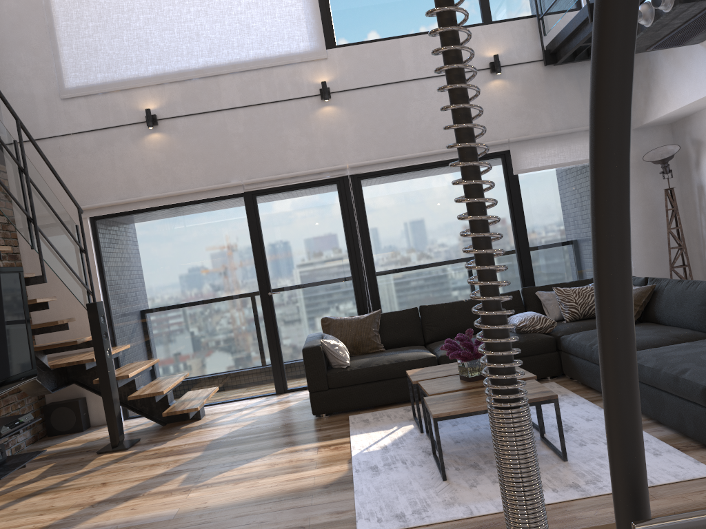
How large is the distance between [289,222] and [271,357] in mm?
1364

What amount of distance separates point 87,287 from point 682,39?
16.6ft

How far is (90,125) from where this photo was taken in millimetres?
5983

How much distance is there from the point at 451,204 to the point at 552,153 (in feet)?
3.66

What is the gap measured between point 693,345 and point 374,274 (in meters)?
3.10

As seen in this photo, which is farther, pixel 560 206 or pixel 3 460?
pixel 560 206

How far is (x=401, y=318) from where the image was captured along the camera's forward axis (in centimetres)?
560

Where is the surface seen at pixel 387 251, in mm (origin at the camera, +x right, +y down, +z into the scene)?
(344, -230, 6158)

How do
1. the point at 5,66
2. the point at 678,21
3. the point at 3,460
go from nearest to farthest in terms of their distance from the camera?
the point at 3,460, the point at 678,21, the point at 5,66

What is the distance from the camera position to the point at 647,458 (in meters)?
3.01

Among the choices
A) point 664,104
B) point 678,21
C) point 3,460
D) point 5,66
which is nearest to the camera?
point 3,460

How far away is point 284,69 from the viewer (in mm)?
6020

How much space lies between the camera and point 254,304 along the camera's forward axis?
612 cm

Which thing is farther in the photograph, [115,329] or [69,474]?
[115,329]

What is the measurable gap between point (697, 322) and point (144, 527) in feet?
12.0

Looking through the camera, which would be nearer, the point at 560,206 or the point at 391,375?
the point at 391,375

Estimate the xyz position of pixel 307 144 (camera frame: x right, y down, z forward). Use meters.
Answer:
(-0.45, -1.27, 6.03)

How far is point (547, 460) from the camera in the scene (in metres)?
3.20

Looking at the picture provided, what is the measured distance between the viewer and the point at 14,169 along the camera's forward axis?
13.8ft

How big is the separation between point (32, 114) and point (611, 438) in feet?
22.3

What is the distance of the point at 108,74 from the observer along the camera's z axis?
235 inches

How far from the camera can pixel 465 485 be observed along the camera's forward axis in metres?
3.03

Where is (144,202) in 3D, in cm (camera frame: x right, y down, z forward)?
(-205, -70, 600)
